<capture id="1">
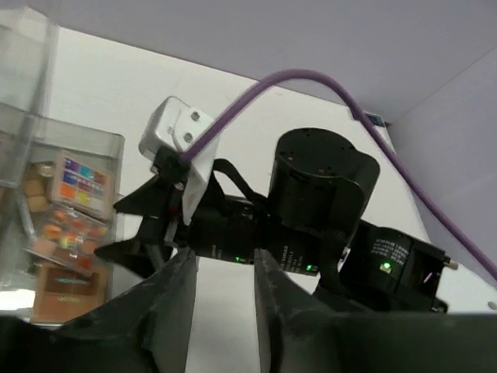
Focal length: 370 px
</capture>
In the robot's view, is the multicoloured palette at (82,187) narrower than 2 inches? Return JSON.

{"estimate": false}

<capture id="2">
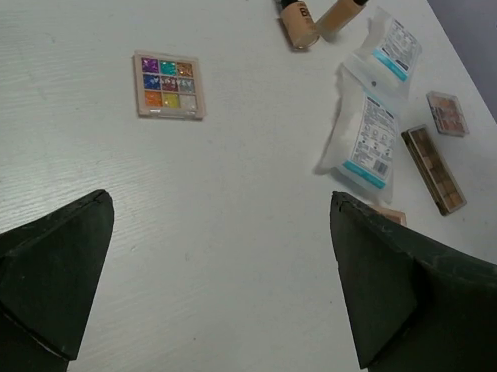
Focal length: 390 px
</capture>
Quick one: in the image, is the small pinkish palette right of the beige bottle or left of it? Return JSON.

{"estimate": "left"}

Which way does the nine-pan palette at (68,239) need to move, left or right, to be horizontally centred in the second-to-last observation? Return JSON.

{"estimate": "right"}

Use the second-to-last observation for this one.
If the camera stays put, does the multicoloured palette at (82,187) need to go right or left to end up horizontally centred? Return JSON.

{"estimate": "right"}

